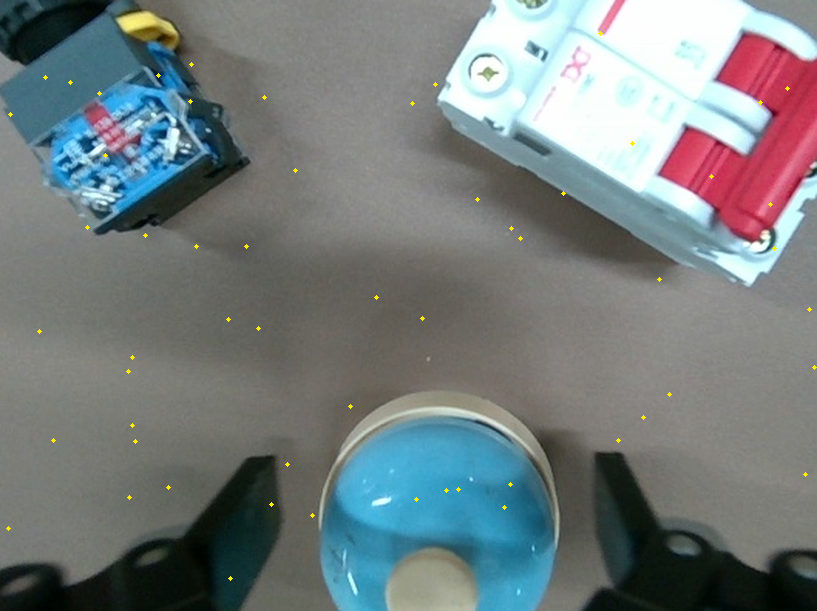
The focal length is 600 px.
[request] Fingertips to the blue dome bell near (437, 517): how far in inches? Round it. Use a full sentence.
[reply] Measured at the fingertips, my distance to the blue dome bell near (437, 517) is 1 inch.
